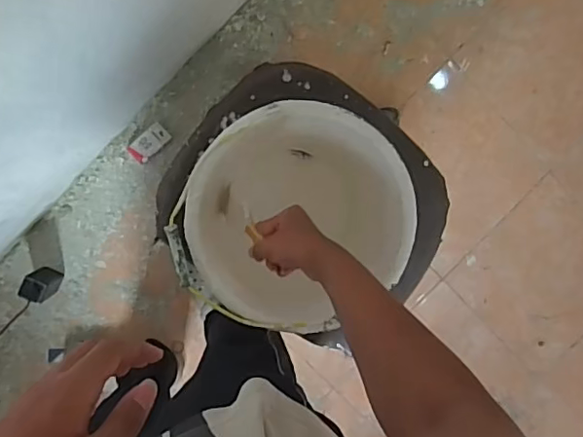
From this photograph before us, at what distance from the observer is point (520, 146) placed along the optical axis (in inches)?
54.39

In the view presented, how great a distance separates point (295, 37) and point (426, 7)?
32.2 centimetres

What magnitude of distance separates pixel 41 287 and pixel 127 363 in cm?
89.1

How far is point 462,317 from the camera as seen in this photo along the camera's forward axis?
1.38 meters

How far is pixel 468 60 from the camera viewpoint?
4.425ft

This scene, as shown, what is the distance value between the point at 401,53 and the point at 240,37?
0.38 meters

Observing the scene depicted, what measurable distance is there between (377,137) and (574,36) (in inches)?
36.90

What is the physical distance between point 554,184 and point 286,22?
2.529 ft

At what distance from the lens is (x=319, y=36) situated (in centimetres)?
131.0

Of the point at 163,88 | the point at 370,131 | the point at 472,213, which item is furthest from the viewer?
the point at 472,213

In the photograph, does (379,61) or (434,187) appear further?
(379,61)

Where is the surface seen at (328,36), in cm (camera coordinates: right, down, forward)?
(8.7, -43.0, 131.1)

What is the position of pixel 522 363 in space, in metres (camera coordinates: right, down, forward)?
(0.590, 0.371, 1.420)

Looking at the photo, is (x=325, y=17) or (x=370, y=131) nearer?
(x=370, y=131)

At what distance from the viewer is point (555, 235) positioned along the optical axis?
4.605 feet

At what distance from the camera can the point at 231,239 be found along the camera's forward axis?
31.34 inches

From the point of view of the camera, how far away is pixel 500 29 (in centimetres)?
134.8

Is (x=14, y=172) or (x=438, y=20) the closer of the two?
(x=14, y=172)

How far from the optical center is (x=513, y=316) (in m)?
1.42

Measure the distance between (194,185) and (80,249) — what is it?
716 millimetres

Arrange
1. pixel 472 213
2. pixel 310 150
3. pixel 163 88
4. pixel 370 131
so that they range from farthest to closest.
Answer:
pixel 472 213 → pixel 163 88 → pixel 310 150 → pixel 370 131

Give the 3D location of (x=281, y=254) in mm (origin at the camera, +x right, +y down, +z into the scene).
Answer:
(-11, 42, 646)

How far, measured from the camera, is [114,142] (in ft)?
4.07
